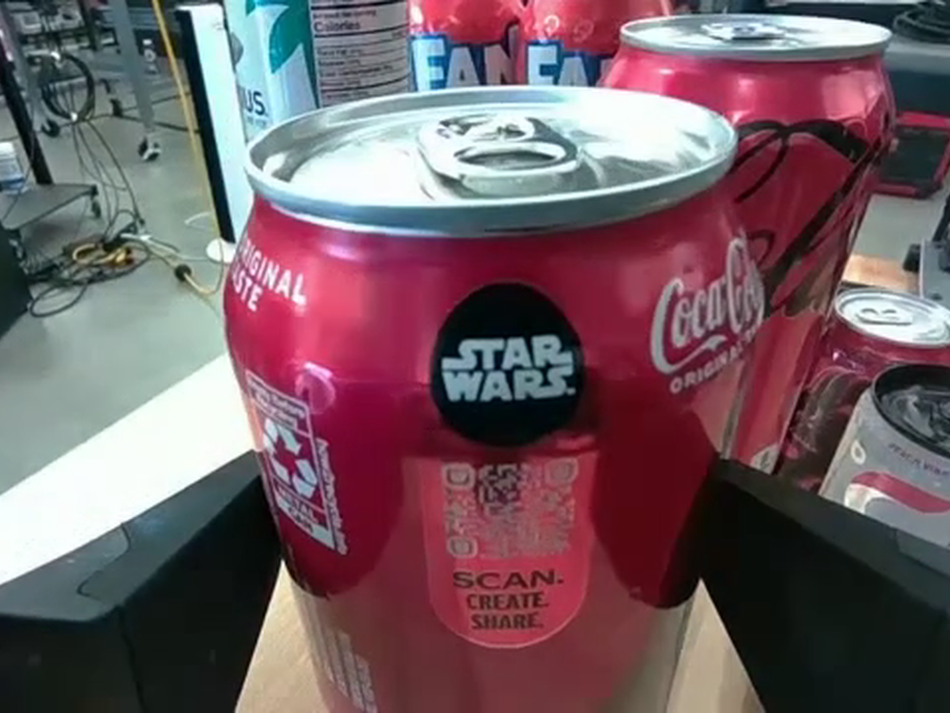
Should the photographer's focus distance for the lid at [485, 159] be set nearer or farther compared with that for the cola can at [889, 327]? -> Nearer.
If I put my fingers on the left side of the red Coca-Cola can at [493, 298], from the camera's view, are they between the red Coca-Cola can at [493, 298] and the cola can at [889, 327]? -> No.
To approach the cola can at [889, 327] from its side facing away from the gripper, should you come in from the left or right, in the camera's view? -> Right.
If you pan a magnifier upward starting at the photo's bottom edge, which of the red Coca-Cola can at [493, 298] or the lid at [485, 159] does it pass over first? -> The red Coca-Cola can.
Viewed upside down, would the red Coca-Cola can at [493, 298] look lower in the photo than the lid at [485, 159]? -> No.
